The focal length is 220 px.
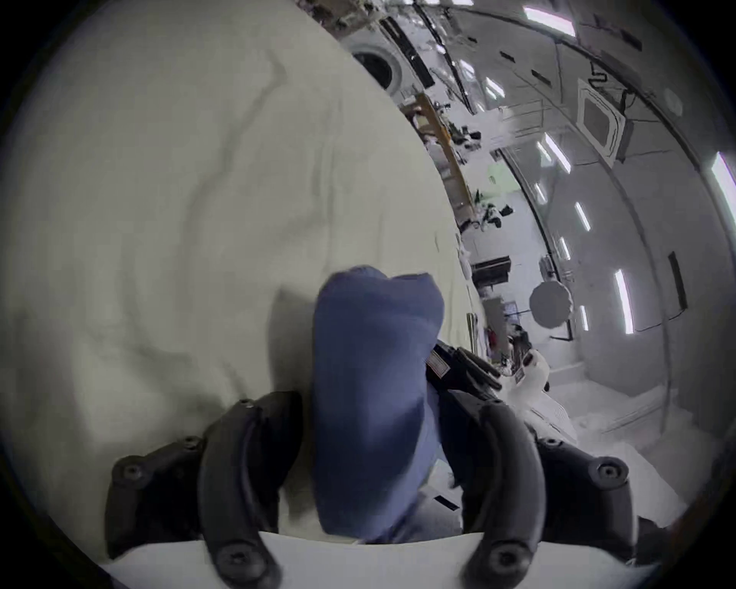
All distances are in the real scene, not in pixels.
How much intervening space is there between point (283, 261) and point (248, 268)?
24 millimetres

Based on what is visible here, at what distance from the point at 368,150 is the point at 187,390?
1.080 feet

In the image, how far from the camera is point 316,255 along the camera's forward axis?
0.145 meters

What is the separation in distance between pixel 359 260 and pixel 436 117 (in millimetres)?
1707

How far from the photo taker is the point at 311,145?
0.527 ft

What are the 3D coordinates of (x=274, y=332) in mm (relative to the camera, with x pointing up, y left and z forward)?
(-20, 49, 107)

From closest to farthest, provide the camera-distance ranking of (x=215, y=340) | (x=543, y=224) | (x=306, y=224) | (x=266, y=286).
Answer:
(x=215, y=340) → (x=266, y=286) → (x=306, y=224) → (x=543, y=224)

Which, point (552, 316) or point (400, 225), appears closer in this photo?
point (400, 225)

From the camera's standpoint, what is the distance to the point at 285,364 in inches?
4.28

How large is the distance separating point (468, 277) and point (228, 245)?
0.827 meters

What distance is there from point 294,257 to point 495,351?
3839mm

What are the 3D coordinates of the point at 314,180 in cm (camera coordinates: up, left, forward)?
(9.1, 4.3, 15.6)

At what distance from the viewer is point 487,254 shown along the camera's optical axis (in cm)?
451.8

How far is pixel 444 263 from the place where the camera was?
510 mm

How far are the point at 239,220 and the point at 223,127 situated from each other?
68 millimetres

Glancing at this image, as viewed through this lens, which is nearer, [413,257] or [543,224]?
[413,257]

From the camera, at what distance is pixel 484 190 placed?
437.2 cm

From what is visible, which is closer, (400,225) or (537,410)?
(537,410)

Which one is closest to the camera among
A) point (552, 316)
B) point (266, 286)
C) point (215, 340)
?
point (215, 340)

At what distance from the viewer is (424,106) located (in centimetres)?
113.0

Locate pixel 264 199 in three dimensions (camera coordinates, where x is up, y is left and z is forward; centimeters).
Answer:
(5.7, 6.2, 11.3)

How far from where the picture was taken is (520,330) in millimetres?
7166

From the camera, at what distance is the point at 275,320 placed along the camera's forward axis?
109 mm
